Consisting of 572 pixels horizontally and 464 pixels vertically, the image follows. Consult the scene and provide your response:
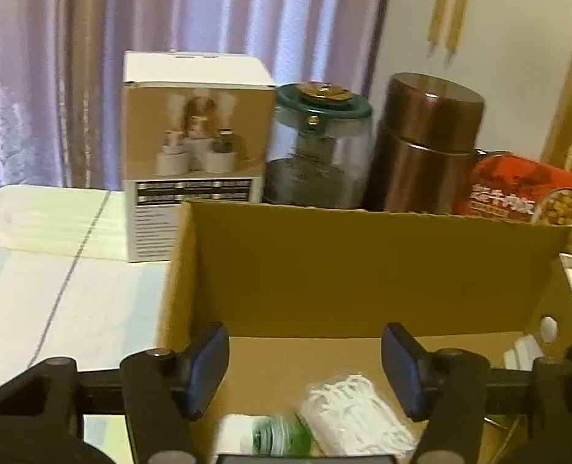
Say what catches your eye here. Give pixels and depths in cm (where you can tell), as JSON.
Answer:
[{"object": "white mesh packet", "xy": [355, 412]}, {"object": "small white-and-green pack", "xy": [267, 434], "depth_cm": 27.6}, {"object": "open brown cardboard box", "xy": [368, 272], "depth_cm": 34.8}]

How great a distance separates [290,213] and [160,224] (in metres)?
0.16

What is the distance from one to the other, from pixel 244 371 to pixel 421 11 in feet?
3.13

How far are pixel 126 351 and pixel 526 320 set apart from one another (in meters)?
0.37

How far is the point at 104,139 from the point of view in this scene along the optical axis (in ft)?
4.22

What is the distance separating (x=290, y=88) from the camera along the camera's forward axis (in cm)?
45.4

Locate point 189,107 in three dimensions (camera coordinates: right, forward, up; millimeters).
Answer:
(-81, 368, 103)

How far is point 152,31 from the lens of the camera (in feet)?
3.85

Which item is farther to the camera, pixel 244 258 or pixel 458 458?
pixel 244 258

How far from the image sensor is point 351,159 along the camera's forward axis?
0.45m

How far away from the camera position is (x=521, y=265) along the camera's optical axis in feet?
1.19

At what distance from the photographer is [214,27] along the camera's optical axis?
1.18 m

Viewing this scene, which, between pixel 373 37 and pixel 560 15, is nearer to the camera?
pixel 560 15

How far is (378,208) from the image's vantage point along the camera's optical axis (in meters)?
0.50

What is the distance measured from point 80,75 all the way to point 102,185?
0.36 m

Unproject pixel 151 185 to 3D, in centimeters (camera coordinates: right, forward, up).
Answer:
(-12.0, 39.7, 4.1)

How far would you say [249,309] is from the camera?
1.166 feet

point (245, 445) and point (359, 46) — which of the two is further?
point (359, 46)
